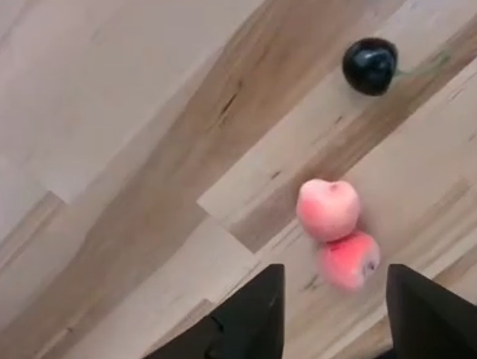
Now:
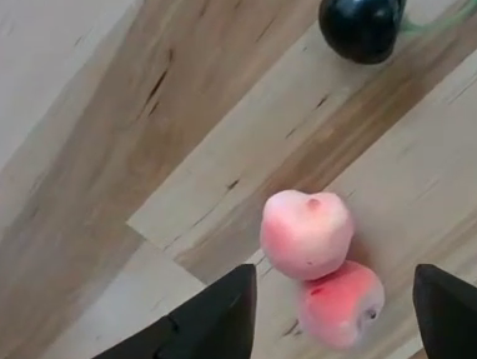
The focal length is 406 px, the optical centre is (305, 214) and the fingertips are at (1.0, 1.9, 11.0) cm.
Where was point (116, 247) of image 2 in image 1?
[187, 220]
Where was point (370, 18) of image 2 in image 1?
[375, 68]
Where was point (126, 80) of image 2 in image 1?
[207, 100]
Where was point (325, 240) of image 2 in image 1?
[342, 214]
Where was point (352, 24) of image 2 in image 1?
[363, 71]
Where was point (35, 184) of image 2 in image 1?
[131, 174]
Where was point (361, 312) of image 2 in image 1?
[365, 264]
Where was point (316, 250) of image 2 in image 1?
[335, 220]
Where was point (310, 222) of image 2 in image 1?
[332, 201]
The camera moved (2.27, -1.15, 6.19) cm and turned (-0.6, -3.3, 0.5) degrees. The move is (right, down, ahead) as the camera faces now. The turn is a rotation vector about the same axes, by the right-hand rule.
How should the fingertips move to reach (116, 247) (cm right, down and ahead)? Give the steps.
Match in image 1: (187, 220)
Lens distortion: small
Corrected for the turn = (187, 220) rotated by (0.6, 3.3, -0.5) degrees = (212, 217)
Disparity in x = 212 - 116 = 96 px
Pixels from centre = 212 - 305 = -93 px
Depth = (focal length × move right - pixels from centre × move ahead) / disparity = (406 × 2.27 - (-93) × 6.19) / 96 = (921.62 - (-575.67)) / 96 = 1497.29 / 96 = 15.6 cm
Right of the camera = (x - centre x) × depth / focal length = (116 - 305) × 15.6 / 406 = -7.3 cm
Down from the camera = (y - centre y) × depth / focal length = (247 - 214) × 15.6 / 406 = 1.3 cm
Offset = (right, down, depth) - fingertips = (-7.3, 1.3, 15.6) - (1.0, 1.9, 11.0) = (-8.3, -0.6, 4.6) cm
Between the fingers? no
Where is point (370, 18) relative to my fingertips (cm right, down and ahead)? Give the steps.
Match in image 1: (375, 68)
Lens distortion: small
Corrected for the turn = (375, 68) rotated by (0.6, 3.3, -0.5) degrees = (398, 61)
Disparity in y = 61 - 18 = 43 px
Pixels from centre = 61 - 214 = -153 px
Depth = (focal length × move down - pixels from centre × move ahead) / disparity = (406 × (-1.15) - (-153) × 6.19) / 43 = (-466.9 - (-947.07)) / 43 = 480.17 / 43 = 11.2 cm
Right of the camera = (x - centre x) × depth / focal length = (370 - 305) × 11.2 / 406 = 1.8 cm
Down from the camera = (y - centre y) × depth / focal length = (18 - 214) × 11.2 / 406 = -5.4 cm
Offset = (right, down, depth) - fingertips = (1.8, -5.4, 11.2) - (1.0, 1.9, 11.0) = (0.8, -7.3, 0.2) cm
Between the fingers? no
